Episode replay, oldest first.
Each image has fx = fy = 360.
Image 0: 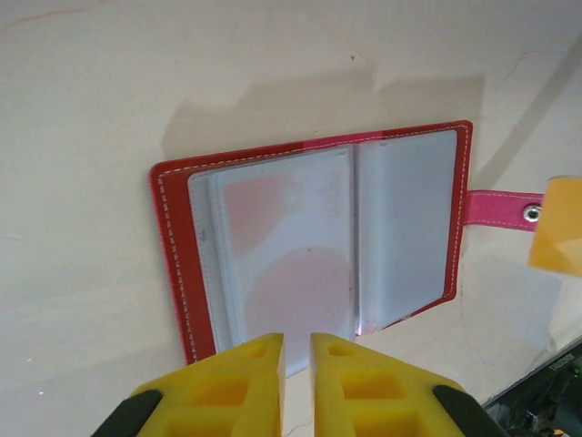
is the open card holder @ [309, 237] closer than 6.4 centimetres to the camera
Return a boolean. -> false
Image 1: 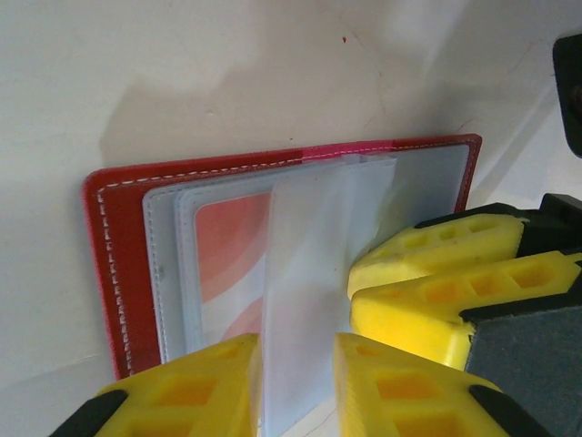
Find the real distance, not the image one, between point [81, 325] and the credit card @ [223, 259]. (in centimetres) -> 3.7 centimetres or so.
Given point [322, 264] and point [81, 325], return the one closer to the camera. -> Point [81, 325] is in front.
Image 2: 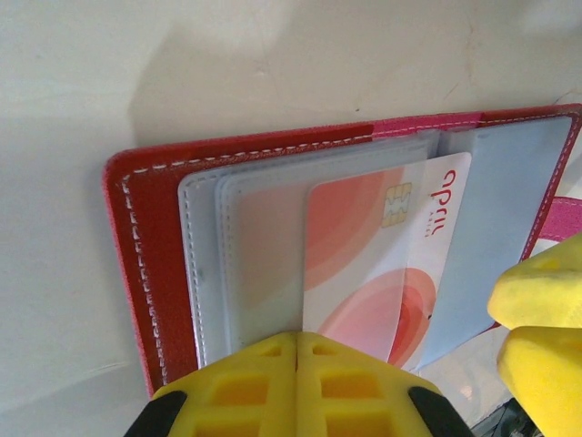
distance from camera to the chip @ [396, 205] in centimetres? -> It's about 8.8 centimetres away.
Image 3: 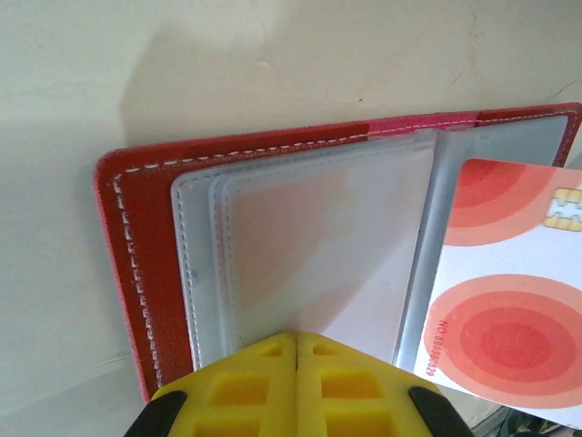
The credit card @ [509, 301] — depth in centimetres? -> I'd estimate 9.4 centimetres.
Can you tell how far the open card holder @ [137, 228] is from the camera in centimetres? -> About 6.1 centimetres.
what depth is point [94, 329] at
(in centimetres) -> About 7.0 centimetres.
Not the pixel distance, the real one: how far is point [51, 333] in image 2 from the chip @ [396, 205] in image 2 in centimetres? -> Straight line: 7.8 centimetres.
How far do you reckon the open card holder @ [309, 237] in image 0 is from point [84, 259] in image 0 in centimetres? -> About 8.1 centimetres, straight-line.
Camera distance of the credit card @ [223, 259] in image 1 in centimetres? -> Roughly 9.8 centimetres from the viewpoint.
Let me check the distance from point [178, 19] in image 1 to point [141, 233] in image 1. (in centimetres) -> Roughly 4.8 centimetres.
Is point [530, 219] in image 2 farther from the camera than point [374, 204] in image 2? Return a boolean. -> true
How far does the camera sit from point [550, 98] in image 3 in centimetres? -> 12.4 centimetres, roughly.
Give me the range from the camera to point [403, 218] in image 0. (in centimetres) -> About 16.9 centimetres from the camera.
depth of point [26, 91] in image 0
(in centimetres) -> About 9.5 centimetres from the camera.
